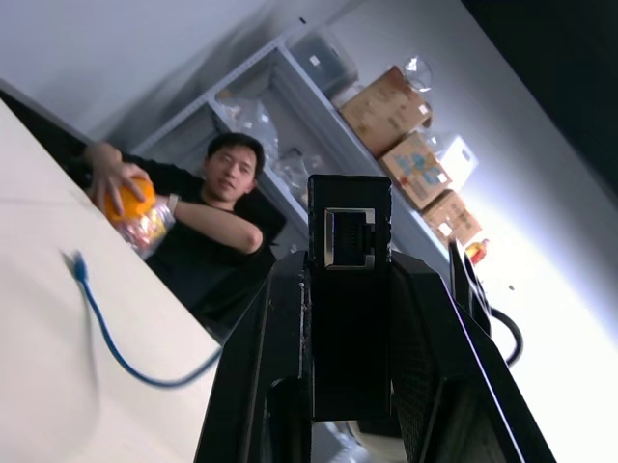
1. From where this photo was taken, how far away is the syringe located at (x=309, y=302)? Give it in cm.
No syringe in this image
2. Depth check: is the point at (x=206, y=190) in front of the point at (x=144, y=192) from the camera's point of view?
Nope
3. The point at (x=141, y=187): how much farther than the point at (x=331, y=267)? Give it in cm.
74.8
